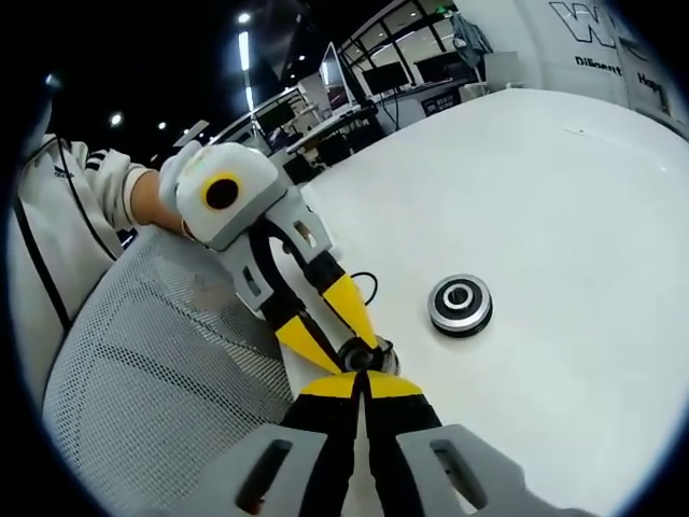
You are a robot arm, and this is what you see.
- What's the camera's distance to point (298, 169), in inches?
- Approximately 137 in
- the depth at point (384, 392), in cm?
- Approximately 8 cm
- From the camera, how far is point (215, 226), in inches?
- Approximately 5 in
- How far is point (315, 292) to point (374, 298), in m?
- Approximately 0.07 m
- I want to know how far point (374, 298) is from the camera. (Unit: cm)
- Approximately 19 cm
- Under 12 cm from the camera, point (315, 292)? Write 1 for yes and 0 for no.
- 0
